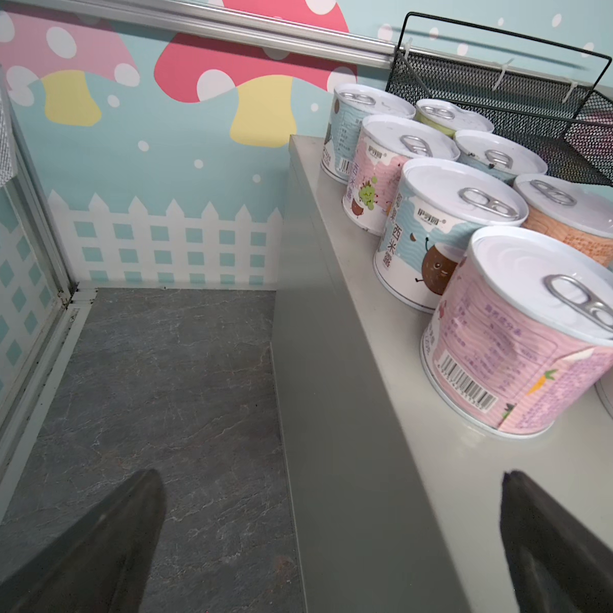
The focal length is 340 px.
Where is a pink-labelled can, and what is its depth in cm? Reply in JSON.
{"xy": [539, 317], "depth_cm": 12.2}
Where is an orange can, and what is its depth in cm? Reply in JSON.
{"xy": [580, 218], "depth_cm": 20.4}
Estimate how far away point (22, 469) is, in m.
0.416
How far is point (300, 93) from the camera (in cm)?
53.9
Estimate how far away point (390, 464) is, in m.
0.165
